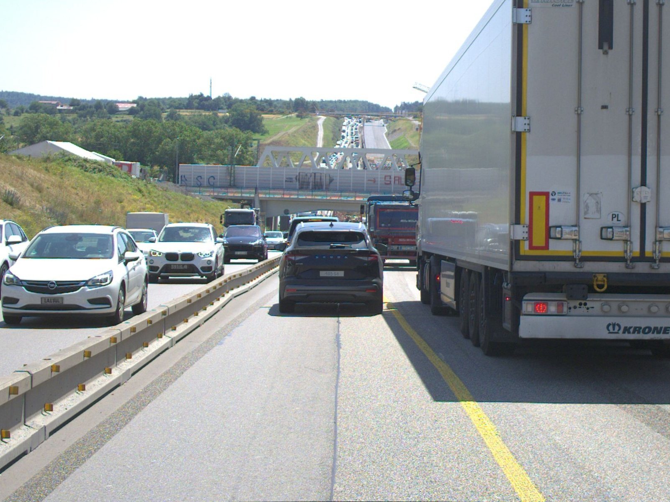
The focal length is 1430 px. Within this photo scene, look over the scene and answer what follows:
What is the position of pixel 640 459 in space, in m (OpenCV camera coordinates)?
(2.03, 1.38, 9.52)

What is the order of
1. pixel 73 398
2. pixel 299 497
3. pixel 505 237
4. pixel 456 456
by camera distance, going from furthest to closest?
pixel 505 237 > pixel 73 398 > pixel 456 456 > pixel 299 497

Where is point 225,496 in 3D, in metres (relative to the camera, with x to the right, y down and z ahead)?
(-0.62, 1.37, 8.05)

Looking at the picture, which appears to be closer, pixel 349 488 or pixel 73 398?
pixel 349 488

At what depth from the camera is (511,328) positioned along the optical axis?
1606 cm

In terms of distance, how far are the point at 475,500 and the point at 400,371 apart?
273 inches

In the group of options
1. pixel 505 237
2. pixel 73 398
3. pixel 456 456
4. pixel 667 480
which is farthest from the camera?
pixel 505 237

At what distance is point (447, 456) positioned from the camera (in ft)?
31.2

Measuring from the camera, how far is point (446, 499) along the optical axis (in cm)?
805

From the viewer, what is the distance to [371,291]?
78.6 ft

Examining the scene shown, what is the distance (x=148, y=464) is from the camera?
9181mm

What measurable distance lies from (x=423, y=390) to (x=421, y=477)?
4447mm

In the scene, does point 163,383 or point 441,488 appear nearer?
point 441,488

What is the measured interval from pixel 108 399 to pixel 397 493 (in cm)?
448

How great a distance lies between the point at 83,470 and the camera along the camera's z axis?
884 centimetres

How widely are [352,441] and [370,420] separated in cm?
102

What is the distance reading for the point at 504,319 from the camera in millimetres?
16036

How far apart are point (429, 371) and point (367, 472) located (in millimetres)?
6225

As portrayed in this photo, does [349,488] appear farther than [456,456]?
No

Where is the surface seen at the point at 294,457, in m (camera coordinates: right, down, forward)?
(-0.27, 1.34, 9.41)

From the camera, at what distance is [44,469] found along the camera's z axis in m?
8.84

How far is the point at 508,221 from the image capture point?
14.9m

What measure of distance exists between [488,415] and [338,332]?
8928 millimetres
